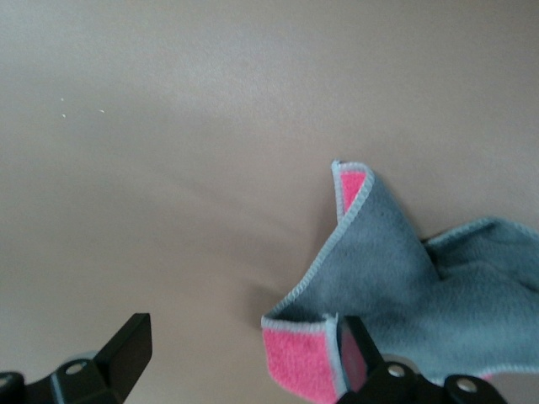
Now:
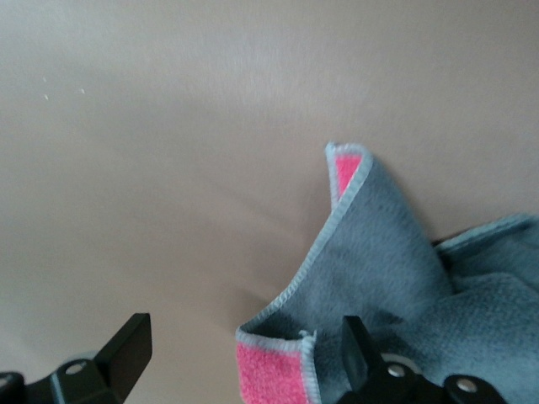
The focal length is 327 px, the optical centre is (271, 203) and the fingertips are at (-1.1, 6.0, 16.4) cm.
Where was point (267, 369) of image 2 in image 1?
[296, 347]
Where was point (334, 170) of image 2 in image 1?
[339, 183]
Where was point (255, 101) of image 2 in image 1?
[269, 123]
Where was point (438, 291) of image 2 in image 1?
[428, 279]
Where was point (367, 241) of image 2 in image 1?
[371, 242]
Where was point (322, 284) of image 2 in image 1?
[332, 279]
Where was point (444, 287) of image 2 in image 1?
[433, 276]
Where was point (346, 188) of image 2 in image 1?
[354, 199]
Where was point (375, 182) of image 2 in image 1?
[377, 194]
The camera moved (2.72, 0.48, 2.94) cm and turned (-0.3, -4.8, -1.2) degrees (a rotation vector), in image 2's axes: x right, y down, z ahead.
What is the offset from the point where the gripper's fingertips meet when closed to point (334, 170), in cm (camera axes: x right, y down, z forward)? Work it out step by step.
In image 1: (339, 183)
Lens distortion: small
Without the rotation = (339, 183) rotated by (0.3, 4.8, 1.2) degrees = (369, 183)
Shift in x = 369 - 334 = 35 px
Pixels from centre = 369 - 271 = 98 px
Depth = (focal length * move right - pixels from centre * move ahead) / shift = (327 * 2.72 - 98 * 2.94) / 35 = (889.44 - 288.12) / 35 = 601.32 / 35 = 17.2 cm
Right of the camera = (x - centre x) * depth / focal length = (334 - 271) * 17.2 / 327 = 3.3 cm
Down from the camera = (y - centre y) * depth / focal length = (170 - 203) * 17.2 / 327 = -1.7 cm
Offset = (right, down, depth) - fingertips = (3.3, -1.7, 17.2) - (-1.1, 6.0, 16.4) = (4.4, -7.7, 0.8) cm
Between the fingers? no
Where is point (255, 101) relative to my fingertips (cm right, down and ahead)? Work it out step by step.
In image 1: (269, 123)
Lens distortion: small
Without the rotation = (269, 123) rotated by (0.3, 4.8, 1.2) degrees = (298, 121)
Shift in x = 298 - 255 = 43 px
Pixels from centre = 298 - 271 = 27 px
Depth = (focal length * move right - pixels from centre * move ahead) / shift = (327 * 2.72 - 27 * 2.94) / 43 = (889.44 - 79.38) / 43 = 810.06 / 43 = 18.8 cm
Right of the camera = (x - centre x) * depth / focal length = (255 - 271) * 18.8 / 327 = -0.9 cm
Down from the camera = (y - centre y) * depth / focal length = (101 - 203) * 18.8 / 327 = -5.9 cm
Offset = (right, down, depth) - fingertips = (-0.9, -5.9, 18.8) - (-1.1, 6.0, 16.4) = (0.2, -11.9, 2.4) cm
Between the fingers? no
